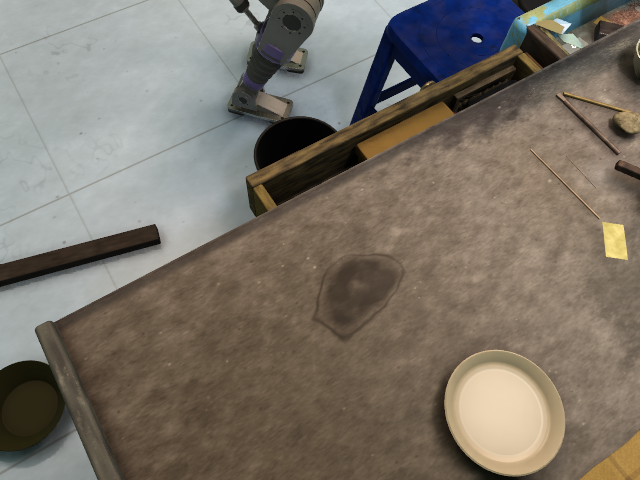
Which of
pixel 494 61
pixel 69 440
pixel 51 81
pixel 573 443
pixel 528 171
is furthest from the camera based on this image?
pixel 51 81

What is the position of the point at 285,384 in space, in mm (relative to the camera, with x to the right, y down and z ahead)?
(-29, 123, 450)

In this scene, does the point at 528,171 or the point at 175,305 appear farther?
the point at 528,171

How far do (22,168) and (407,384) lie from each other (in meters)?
1.324

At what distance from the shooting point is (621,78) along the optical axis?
2.041ft

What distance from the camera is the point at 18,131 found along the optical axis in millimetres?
1454

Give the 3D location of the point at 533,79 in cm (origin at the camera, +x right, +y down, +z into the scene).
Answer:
(24.9, -18.7, 61.5)

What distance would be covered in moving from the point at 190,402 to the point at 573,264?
37.9cm

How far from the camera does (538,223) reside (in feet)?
1.742

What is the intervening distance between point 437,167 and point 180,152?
104.3 centimetres

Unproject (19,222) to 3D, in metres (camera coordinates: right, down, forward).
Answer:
(-0.761, -0.044, 1.335)

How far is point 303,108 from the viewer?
1.537m

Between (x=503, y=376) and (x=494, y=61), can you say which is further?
(x=494, y=61)

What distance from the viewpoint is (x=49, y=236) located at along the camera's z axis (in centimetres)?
132.3

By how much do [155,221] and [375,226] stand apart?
962 millimetres

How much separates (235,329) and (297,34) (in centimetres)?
89.4

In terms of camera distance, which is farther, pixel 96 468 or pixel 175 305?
pixel 175 305

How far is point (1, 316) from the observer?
1.229 m

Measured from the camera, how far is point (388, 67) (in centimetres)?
119.1

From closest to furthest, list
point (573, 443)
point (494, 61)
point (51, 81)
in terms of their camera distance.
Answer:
1. point (573, 443)
2. point (494, 61)
3. point (51, 81)

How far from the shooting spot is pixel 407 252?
1.673 feet

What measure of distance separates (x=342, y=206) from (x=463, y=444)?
243 mm

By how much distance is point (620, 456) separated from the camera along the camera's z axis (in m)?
0.437
